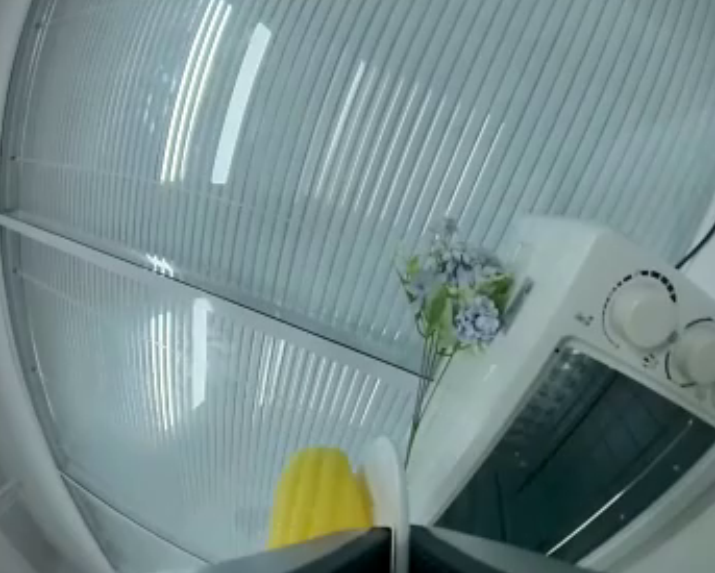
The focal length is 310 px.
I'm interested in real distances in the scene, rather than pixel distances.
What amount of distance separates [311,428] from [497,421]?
1.595ft

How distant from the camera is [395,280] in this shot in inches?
19.61

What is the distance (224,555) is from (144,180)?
1231 millimetres

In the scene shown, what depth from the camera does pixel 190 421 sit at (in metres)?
0.692

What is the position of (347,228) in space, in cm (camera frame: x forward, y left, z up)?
(49.9, 1.6, 9.0)

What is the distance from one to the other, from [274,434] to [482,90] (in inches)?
28.65

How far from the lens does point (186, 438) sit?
2.348ft

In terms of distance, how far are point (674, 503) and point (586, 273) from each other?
27.5 centimetres

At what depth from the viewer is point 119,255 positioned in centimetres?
62.6

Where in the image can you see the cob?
[315, 494]

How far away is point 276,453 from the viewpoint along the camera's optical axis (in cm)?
64.4

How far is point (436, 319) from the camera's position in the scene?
0.287 m

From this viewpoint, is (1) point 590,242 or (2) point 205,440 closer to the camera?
(1) point 590,242

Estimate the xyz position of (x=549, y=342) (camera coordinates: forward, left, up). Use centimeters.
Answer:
(17.8, -12.2, -3.1)

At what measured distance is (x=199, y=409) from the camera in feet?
2.202

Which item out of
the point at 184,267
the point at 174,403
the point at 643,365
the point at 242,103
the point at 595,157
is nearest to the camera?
the point at 643,365

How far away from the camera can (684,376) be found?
0.144m

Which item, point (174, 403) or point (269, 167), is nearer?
point (269, 167)
